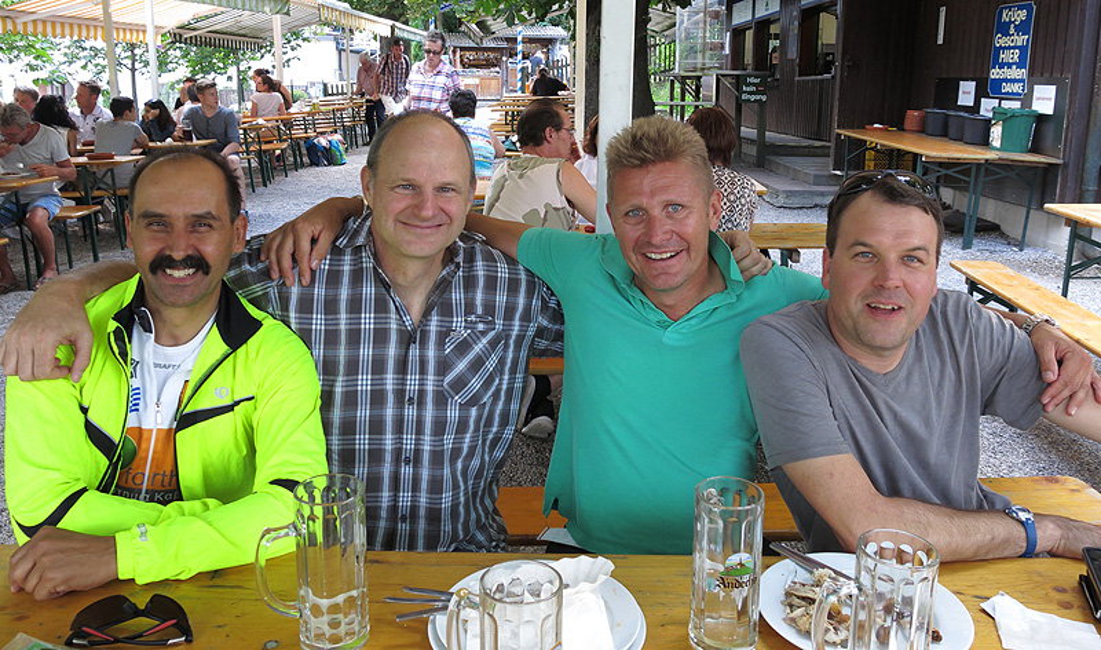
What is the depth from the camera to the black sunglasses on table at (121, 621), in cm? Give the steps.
Edges: (70, 624), (190, 622)
Actual size parallel to the image plane ~ 18.1 cm
Size in the image = sqrt((190 - 70)**2 + (624 - 622)**2) = 120 px
Focal length ~ 830 px
Distance from the camera = focal length * actual size / size in the image = 830 * 18.1 / 120 = 125.2 cm
